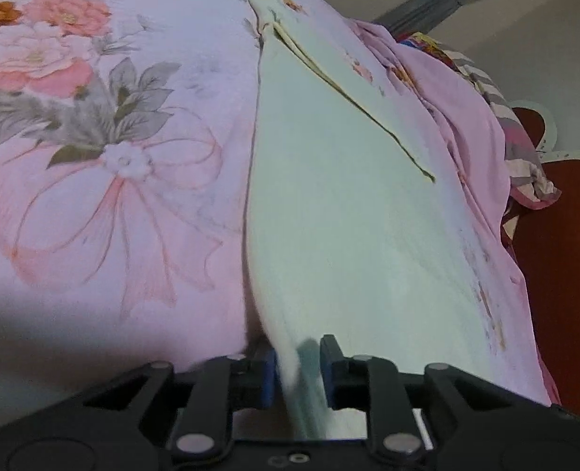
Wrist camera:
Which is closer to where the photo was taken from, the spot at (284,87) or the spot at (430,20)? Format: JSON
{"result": "spot at (284,87)"}

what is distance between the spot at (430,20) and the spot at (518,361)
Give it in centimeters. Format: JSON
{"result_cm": 180.1}

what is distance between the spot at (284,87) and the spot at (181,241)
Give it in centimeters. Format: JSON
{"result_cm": 19.8}

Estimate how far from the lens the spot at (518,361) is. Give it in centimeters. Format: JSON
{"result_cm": 56.6}

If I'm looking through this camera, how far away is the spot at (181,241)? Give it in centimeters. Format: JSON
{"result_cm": 13.0}

